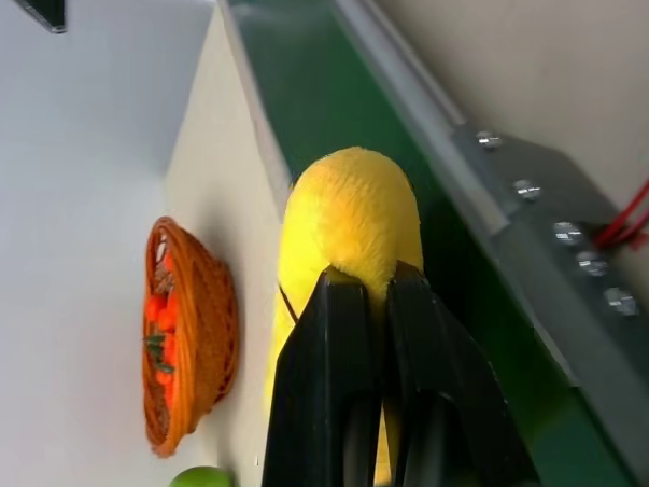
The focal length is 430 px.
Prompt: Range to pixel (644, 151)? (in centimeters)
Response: 14.3 centimeters

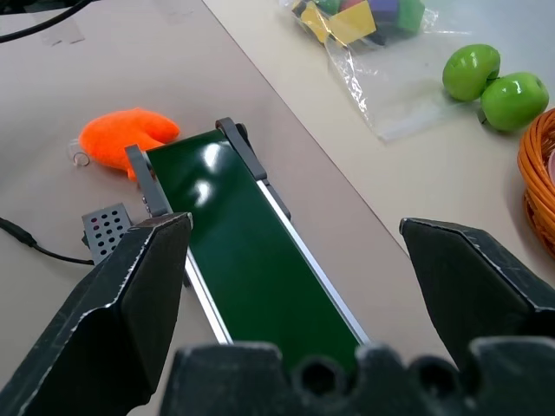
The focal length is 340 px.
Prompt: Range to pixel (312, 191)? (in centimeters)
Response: 38.5 centimeters

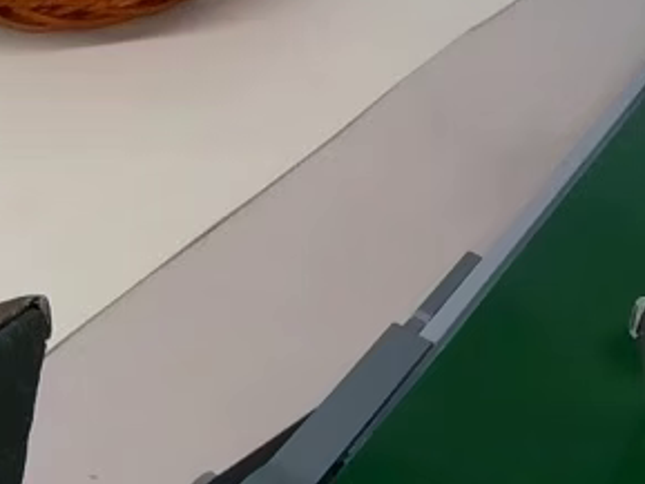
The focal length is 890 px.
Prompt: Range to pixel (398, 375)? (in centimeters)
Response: 22.5 centimeters

